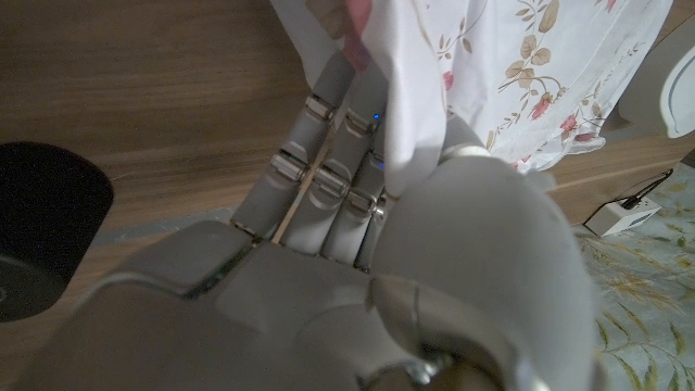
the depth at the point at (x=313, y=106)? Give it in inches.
Somewhere near 4.3 inches.
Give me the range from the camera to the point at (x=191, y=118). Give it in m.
Its depth is about 0.214 metres.
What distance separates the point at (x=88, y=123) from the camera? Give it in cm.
It's roughly 19.5 centimetres from the lens.
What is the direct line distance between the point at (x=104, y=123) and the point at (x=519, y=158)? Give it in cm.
Around 43.1 centimetres, point to point.
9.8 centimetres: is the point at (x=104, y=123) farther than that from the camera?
yes
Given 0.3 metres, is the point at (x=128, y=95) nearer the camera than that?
yes
